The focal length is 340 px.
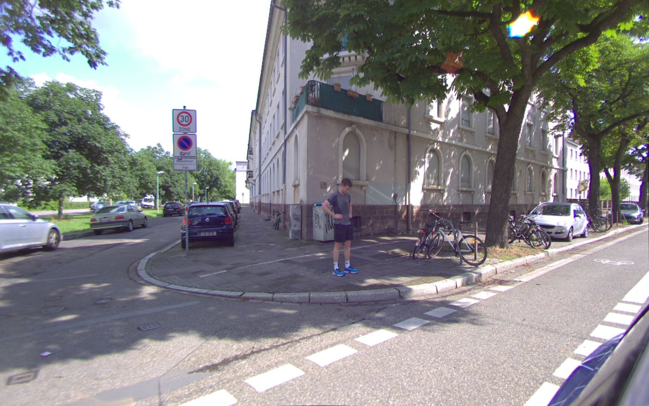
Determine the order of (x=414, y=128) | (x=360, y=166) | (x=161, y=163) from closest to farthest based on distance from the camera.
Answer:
(x=360, y=166)
(x=414, y=128)
(x=161, y=163)

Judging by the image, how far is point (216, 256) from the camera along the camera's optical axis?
853 centimetres

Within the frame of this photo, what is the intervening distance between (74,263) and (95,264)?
0.65 m

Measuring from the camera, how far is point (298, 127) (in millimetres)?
12107

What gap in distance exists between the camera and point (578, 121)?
1773 centimetres

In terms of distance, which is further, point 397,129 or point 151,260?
point 397,129

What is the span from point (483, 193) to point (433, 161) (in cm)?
489

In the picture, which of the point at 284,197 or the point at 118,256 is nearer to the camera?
the point at 118,256

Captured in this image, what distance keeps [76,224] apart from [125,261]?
13.9 m

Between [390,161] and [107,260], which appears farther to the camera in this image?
[390,161]

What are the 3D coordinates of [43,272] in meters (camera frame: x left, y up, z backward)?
(5.74, -1.47, -6.97)

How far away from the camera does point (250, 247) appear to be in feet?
32.2

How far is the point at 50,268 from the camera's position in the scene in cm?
737

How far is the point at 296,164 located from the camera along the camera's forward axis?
12.9 m

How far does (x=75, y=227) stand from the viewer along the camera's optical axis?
18066mm

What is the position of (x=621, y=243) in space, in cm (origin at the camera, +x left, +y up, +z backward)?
(-1127, -157, -1253)

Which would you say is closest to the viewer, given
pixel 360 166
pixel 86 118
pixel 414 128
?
pixel 360 166

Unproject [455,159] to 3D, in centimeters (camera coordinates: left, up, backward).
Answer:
(-655, 184, -1631)

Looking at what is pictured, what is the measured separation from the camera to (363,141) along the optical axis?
12.1 metres

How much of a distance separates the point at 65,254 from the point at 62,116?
51.8 ft

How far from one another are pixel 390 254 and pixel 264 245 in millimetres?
3699

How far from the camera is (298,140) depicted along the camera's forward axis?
12008mm

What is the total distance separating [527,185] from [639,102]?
7.08 metres
